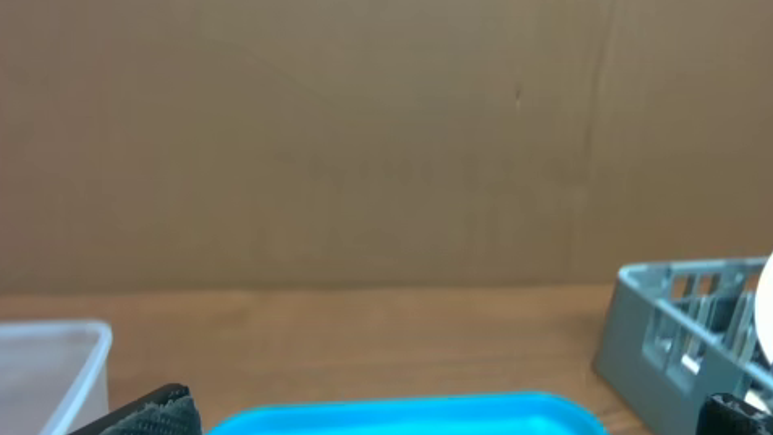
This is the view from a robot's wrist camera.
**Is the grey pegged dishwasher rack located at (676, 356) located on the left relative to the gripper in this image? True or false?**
False

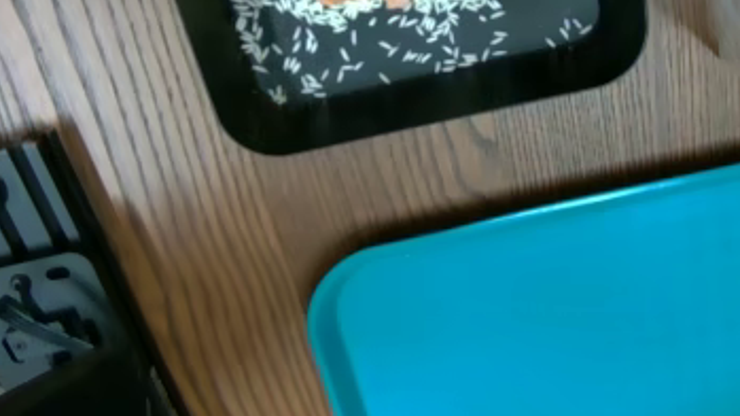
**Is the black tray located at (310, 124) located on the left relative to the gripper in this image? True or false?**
True

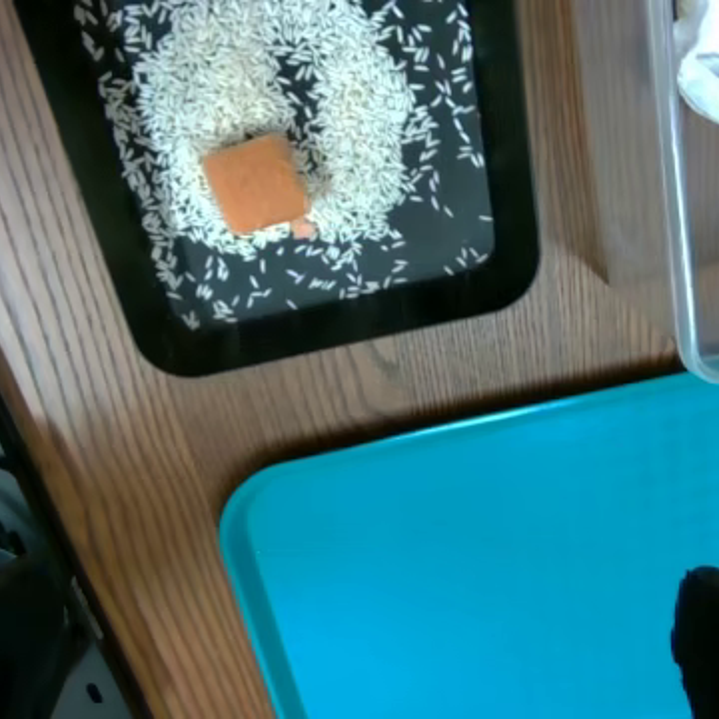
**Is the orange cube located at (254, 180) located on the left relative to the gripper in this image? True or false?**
True

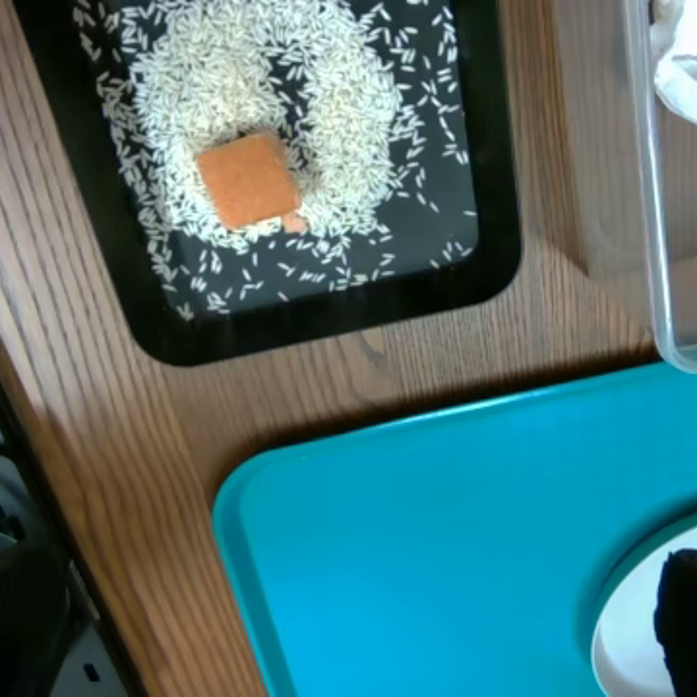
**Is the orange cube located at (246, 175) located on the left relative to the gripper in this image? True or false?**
True

